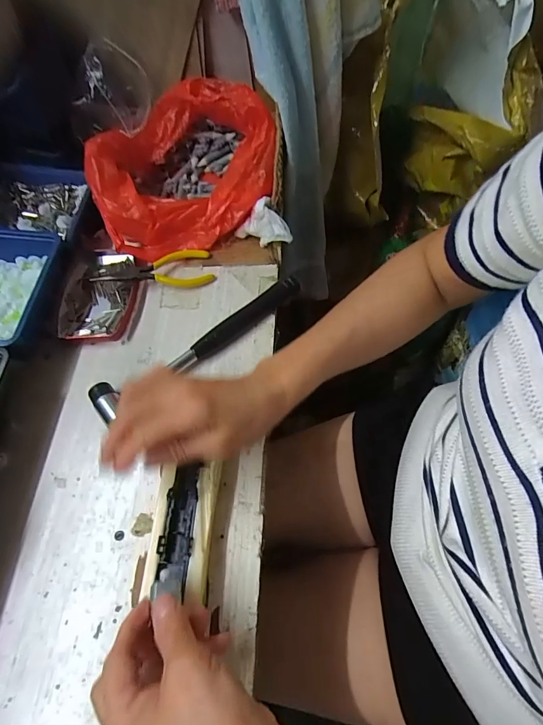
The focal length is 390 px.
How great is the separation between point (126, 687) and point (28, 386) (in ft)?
0.964

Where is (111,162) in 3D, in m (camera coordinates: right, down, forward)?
(-0.180, -0.225, 0.439)

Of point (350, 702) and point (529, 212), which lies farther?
point (350, 702)

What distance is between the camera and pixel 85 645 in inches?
11.25

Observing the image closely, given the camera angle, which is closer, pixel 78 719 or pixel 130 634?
pixel 130 634

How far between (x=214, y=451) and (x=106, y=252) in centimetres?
31.5

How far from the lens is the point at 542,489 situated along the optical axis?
199 mm

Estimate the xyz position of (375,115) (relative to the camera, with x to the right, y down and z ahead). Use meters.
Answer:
(0.128, -0.304, 0.481)

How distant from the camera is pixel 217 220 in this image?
0.437 metres

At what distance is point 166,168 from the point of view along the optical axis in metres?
0.532

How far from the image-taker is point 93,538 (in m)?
0.321

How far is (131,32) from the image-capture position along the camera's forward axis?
67.0cm

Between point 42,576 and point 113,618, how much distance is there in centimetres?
7.0

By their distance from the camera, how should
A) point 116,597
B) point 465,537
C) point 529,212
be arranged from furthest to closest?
point 116,597, point 465,537, point 529,212

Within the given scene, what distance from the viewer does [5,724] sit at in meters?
0.268

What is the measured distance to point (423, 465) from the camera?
352mm

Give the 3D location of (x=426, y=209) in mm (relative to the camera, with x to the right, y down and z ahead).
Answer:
(264, -261, 666)

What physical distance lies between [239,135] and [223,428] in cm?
41.9

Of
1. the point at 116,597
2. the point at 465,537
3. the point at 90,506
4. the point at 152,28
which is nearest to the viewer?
the point at 465,537

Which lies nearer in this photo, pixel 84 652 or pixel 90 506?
pixel 84 652

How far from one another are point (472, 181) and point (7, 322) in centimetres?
59.4

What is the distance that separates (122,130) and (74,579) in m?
0.508

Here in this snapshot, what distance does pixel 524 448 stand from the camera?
21.0cm
